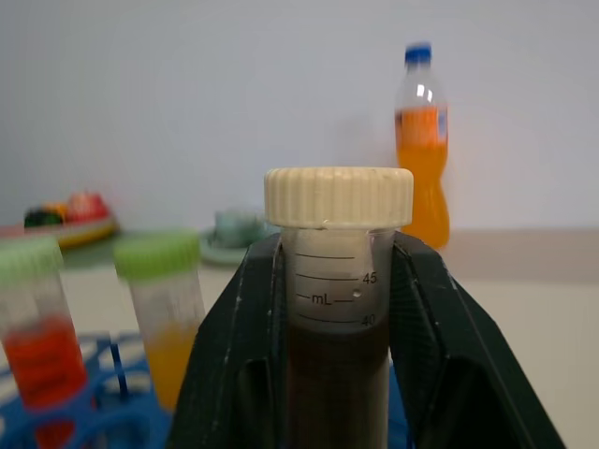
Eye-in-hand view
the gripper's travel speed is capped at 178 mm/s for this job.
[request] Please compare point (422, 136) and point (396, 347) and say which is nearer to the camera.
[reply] Point (396, 347).
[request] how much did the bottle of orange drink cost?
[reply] can't tell from the photo.
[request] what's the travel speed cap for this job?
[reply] 178 mm/s
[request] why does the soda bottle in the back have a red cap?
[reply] the cap on that bottle is actually blue, not red.
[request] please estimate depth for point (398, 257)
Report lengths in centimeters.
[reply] Around 8.3 centimetres.
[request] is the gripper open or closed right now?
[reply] it's closed around a tube with a cream cap.
